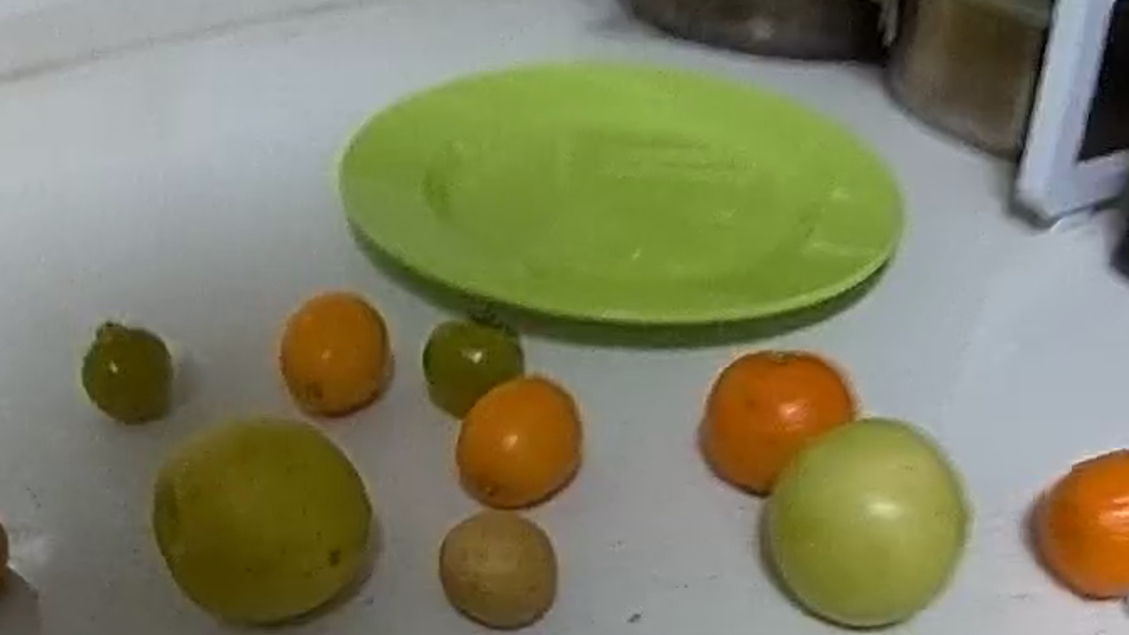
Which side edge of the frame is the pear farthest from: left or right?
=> Right.
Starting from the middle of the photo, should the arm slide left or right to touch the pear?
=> Left.
